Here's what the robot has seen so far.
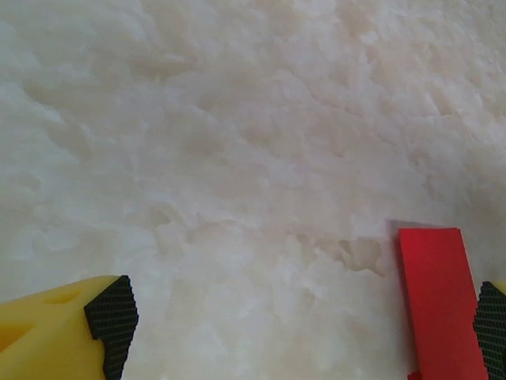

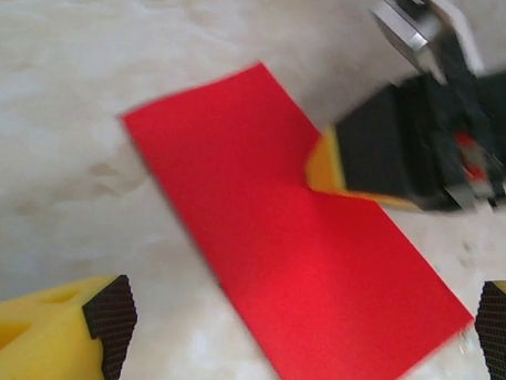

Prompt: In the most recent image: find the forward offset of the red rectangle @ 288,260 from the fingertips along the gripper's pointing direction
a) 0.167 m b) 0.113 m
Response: b)

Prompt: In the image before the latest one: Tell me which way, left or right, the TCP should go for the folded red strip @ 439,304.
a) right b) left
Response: a)

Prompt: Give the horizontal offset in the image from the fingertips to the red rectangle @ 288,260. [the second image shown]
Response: Left 0.009 m.

